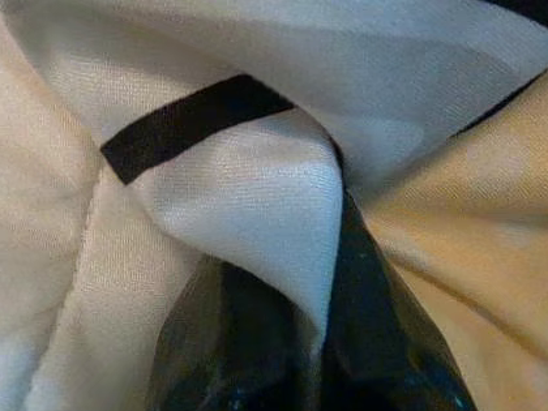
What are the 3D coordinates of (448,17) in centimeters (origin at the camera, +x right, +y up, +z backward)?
(2.1, 2.2, -6.3)

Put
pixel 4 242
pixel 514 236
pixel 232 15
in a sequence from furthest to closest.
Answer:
1. pixel 514 236
2. pixel 4 242
3. pixel 232 15

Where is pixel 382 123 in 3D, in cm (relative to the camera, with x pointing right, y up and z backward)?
(1.4, 1.1, -7.0)

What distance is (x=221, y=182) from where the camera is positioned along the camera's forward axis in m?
0.064

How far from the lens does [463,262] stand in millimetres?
105

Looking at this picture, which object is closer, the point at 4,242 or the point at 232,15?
the point at 232,15

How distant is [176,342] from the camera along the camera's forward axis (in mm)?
64

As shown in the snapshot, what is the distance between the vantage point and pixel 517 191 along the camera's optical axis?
97mm

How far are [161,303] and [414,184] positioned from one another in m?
0.048

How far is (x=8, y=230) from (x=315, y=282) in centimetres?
4.7

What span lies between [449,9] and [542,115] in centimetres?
4.1

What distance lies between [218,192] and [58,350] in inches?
1.49

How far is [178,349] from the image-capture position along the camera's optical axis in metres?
0.063

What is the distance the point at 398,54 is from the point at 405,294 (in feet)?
0.095

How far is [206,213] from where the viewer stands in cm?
6.5

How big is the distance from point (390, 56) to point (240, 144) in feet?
0.068

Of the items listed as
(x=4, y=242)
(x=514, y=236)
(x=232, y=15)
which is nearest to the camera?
(x=232, y=15)

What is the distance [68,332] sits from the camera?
0.080 meters

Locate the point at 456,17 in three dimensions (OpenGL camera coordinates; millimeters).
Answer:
(22, 23, -64)

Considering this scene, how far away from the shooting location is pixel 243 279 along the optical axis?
64 mm

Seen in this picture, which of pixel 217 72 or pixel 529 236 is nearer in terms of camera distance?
pixel 217 72

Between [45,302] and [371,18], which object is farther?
[45,302]

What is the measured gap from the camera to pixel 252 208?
0.064 meters
